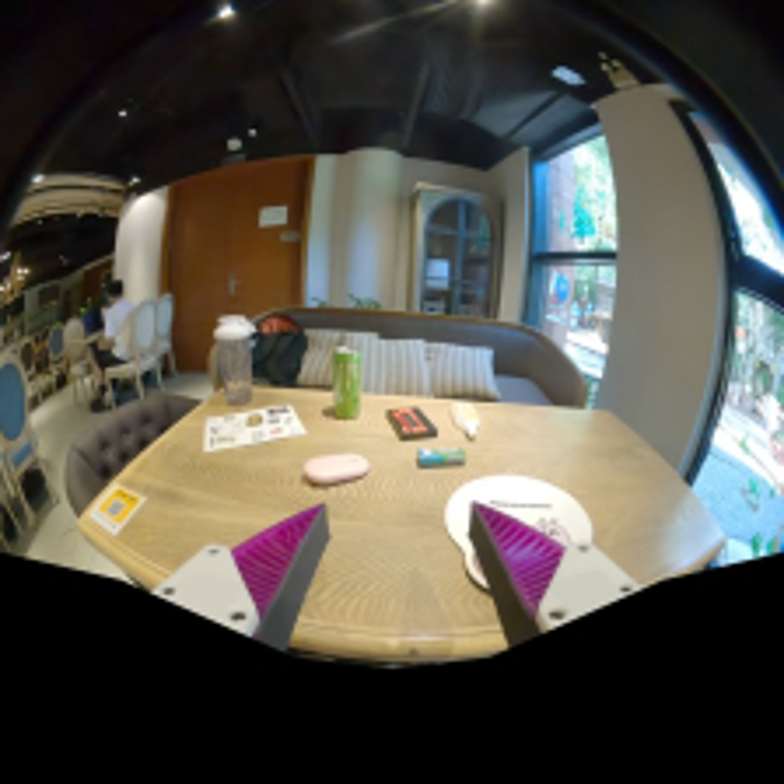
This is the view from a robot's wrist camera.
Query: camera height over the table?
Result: The camera is at 0.305 m.
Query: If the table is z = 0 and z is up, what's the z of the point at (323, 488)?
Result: It's 0.000 m up.
